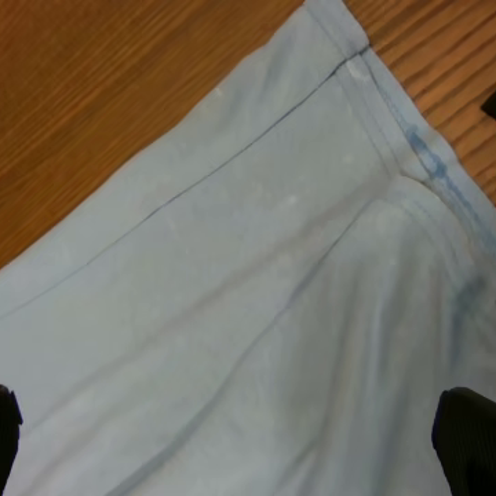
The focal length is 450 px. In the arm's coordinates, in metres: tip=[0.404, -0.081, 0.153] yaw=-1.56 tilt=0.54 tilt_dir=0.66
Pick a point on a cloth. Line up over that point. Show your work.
Cloth: pixel (290, 281)
Where the gripper would land: (326, 309)
Gap right in the image ≈ -0.021 m
Gap up in the image ≈ 0.014 m
Image right, in the arm's axes = (cos(yaw), sin(yaw)) = (cos(-1.56), sin(-1.56)) = (0.011, -1.000)
Image up, in the arm's axes = (-sin(yaw), cos(yaw)) = (1.000, 0.011)
Move = gap right × image right + gap up × image up = -0.021 × (0.011, -1.000) + 0.014 × (1.000, 0.011) = (0.014, 0.021) m
New position = tip + move = (0.404, -0.081) + (0.014, 0.021) = (0.418, -0.060) m
Length of the move = √(0.014² + 0.021²) = 0.025 m
Lined up before moving (within 0.02 m)? 0.025 ≥ 0.02, so no
